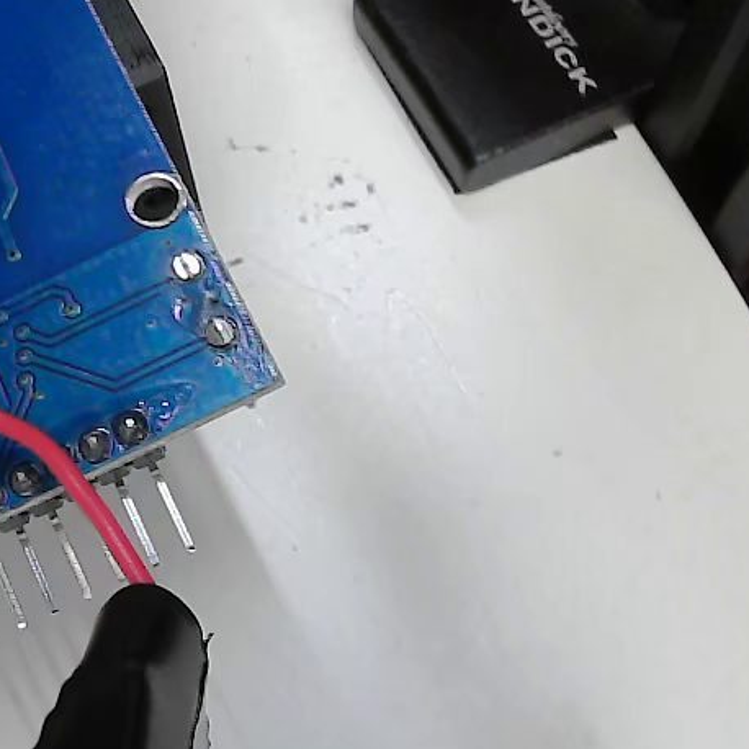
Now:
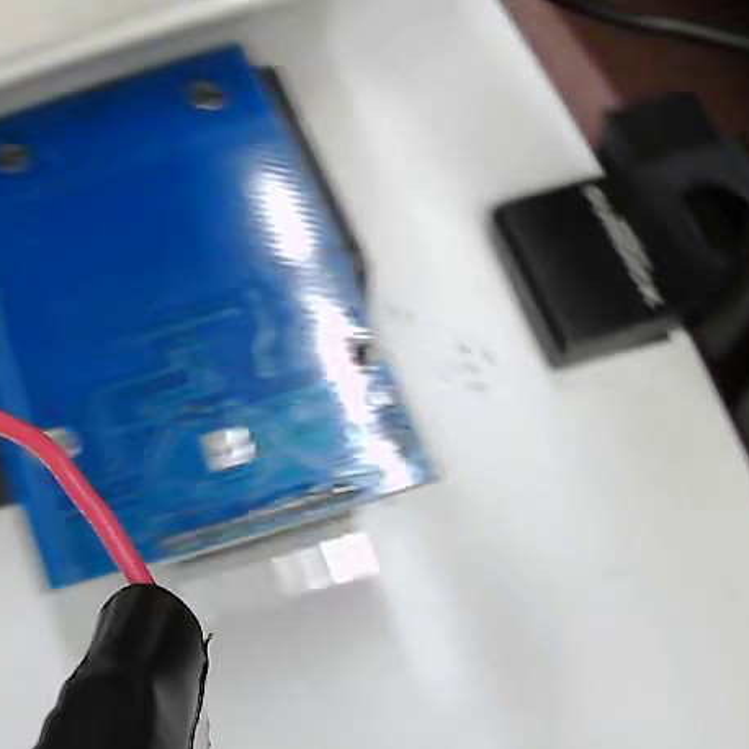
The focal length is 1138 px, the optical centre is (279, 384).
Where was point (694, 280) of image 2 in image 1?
[636, 60]
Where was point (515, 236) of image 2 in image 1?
[388, 23]
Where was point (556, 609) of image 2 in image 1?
[506, 520]
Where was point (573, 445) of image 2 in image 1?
[501, 293]
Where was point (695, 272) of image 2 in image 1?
[637, 49]
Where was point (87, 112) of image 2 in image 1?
out of view
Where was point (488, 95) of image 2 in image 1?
out of view
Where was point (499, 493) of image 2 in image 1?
[407, 369]
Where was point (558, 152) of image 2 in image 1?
out of view
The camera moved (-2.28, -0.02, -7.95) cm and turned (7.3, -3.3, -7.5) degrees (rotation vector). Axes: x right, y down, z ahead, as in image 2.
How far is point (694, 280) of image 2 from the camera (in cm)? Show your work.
In image 1: (636, 60)
Lens distortion: too large to triangulate
Estimated depth: about 30.0 cm
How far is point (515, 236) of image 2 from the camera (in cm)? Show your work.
In image 1: (388, 23)
Lens distortion: too large to triangulate
Estimated depth: about 30.9 cm
